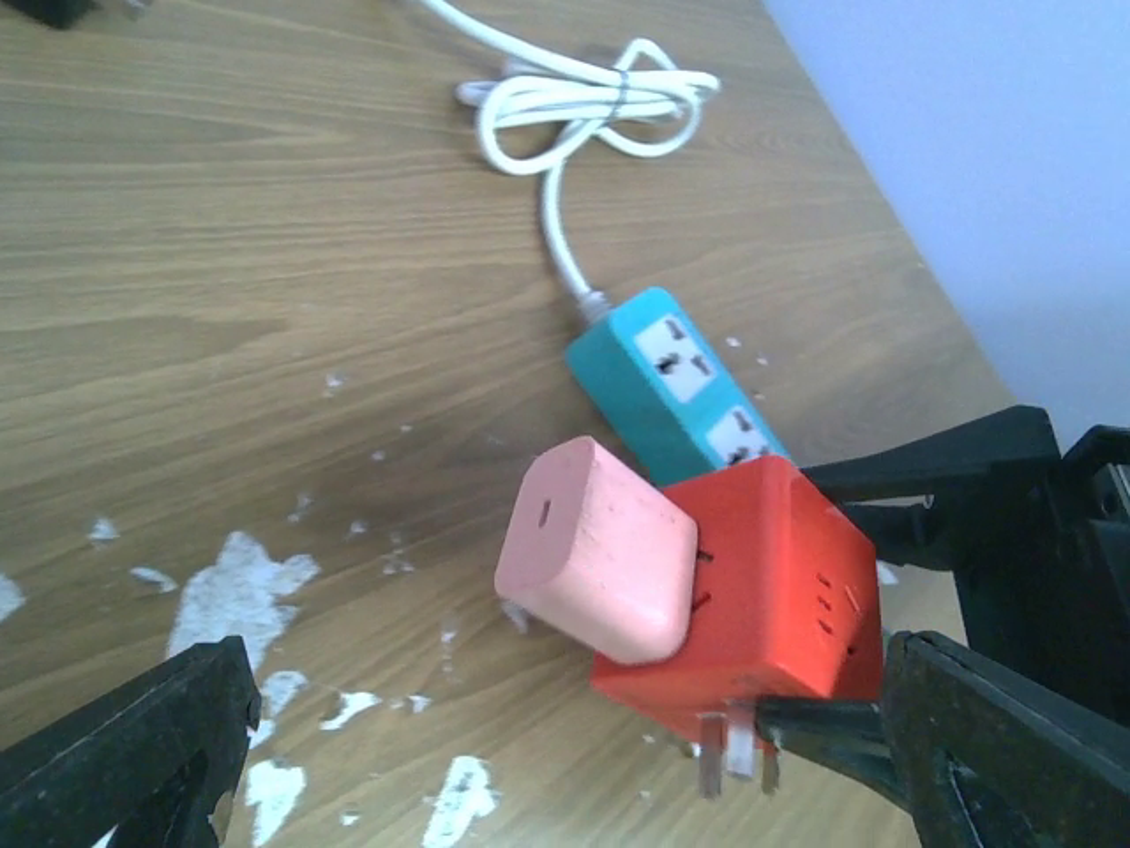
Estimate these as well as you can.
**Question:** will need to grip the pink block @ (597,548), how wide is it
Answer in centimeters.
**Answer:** ~5.0 cm.

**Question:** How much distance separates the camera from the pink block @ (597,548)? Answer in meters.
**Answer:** ~0.157 m.

